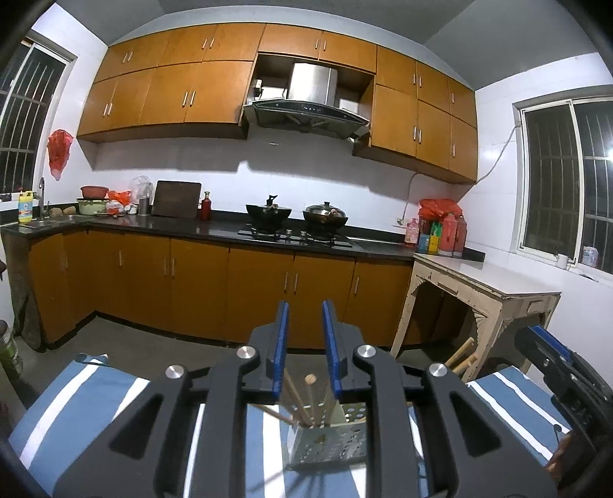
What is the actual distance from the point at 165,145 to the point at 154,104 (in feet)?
1.50

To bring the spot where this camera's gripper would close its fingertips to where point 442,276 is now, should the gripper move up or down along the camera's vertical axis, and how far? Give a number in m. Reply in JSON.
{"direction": "down", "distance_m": 0.110}

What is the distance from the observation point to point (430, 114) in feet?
4.93

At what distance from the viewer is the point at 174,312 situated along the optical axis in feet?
4.45

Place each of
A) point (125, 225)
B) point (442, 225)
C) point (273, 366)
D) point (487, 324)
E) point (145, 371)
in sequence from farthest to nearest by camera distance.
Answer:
point (442, 225)
point (125, 225)
point (145, 371)
point (487, 324)
point (273, 366)

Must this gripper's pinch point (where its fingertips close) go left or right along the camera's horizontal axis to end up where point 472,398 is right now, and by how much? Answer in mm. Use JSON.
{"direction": "right", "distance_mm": 54}

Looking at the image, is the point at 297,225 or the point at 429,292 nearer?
the point at 429,292

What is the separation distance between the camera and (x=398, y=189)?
1.98 metres

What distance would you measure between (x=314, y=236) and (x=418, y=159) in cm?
102.4

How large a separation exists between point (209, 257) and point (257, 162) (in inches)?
35.68

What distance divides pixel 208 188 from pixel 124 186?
88.6 centimetres

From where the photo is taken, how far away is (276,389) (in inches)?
2.72

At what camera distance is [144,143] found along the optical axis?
5.276 ft

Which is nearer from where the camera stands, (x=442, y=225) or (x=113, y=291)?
(x=113, y=291)

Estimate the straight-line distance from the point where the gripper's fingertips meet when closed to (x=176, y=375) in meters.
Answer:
0.08

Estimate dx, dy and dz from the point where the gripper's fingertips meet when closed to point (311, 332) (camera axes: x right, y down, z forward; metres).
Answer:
(0.038, 0.515, 1.371)

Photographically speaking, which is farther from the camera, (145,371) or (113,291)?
(113,291)

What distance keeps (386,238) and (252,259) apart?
49.15 inches

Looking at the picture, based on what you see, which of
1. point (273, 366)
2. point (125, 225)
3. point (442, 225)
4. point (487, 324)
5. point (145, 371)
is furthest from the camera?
point (442, 225)

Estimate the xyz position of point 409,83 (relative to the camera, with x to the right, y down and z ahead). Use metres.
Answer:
(0.845, -1.363, 1.429)

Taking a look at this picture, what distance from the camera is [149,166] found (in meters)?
1.66

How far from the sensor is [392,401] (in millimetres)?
56

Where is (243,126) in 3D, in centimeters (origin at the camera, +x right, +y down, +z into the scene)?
(-46.0, -91.1, 153.2)

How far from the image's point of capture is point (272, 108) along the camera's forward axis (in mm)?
1329

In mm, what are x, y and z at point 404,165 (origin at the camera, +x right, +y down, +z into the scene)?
(862, -737, 1836)

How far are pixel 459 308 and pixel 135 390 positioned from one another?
212.6 cm

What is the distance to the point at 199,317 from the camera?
1386mm
